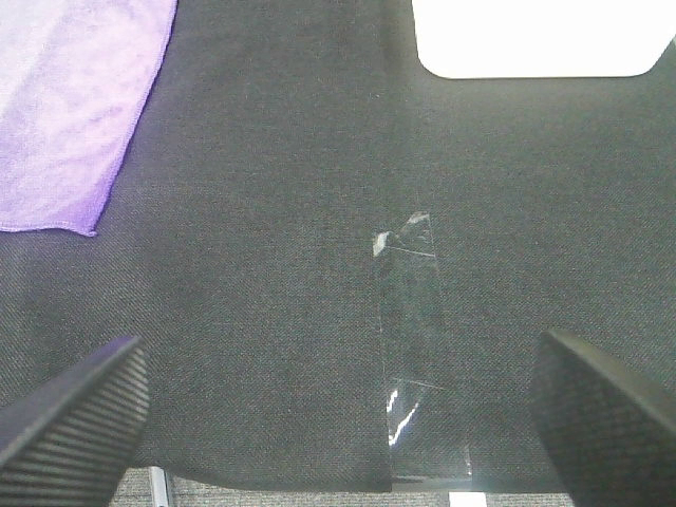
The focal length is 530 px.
Give the depth of the spot at pixel (x=667, y=182) relative to the camera. Answer in millimeters. Answer: Approx. 417 mm.
Camera distance of the spot at pixel (x=568, y=344) (millimeters)? Answer: Approx. 107 mm.
Please give distance of the spot at pixel (x=568, y=344) from the spot at pixel (x=330, y=436). Answer in millimeters. Answer: Approx. 235 mm.
Find the real distance, not the image one, between the spot at pixel (x=104, y=414) and the spot at pixel (x=410, y=198). Answer in millimeters. Answer: Approx. 331 mm.
closer to camera: the spot at pixel (x=104, y=414) or the spot at pixel (x=442, y=155)? Answer: The spot at pixel (x=104, y=414).
Which of these two is further from the camera: the spot at pixel (x=650, y=279), the spot at pixel (x=330, y=436)? Answer: The spot at pixel (x=650, y=279).
I want to know how far the spot at pixel (x=410, y=198) is from the camera. Answer in millimeters. Answer: Approx. 409 mm.
